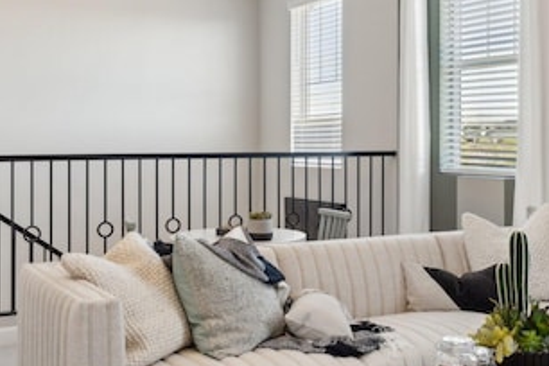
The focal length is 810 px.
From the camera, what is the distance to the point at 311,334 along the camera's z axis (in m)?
3.03

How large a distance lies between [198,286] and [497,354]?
114 cm

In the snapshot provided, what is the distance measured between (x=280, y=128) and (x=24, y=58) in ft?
7.30

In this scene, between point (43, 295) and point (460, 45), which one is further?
point (460, 45)

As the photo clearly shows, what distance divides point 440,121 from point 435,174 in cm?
36

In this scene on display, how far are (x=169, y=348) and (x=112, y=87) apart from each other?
15.0 feet

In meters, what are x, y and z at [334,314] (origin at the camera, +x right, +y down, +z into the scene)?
(0.23, 0.49, 3.08)

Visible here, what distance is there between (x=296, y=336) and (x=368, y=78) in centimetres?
326

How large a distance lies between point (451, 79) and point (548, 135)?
984 millimetres

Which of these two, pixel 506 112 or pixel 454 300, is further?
pixel 506 112

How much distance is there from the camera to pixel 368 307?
3.59m

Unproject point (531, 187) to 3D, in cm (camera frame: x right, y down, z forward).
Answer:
(141, 3, 437)

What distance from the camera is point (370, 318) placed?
138 inches

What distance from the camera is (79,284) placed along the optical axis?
277 cm

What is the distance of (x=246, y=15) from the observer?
297 inches

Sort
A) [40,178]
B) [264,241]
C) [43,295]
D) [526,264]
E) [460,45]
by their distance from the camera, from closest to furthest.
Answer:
[526,264] → [43,295] → [264,241] → [460,45] → [40,178]

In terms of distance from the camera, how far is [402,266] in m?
3.70

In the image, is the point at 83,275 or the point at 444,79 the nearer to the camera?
the point at 83,275

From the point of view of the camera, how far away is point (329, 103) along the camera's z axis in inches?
257

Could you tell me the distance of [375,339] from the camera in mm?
3019

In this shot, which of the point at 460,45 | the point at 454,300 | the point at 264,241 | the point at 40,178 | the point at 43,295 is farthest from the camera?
the point at 40,178

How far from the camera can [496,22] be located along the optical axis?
479 centimetres

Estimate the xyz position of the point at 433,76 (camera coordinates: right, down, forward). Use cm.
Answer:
(105, -70, 528)
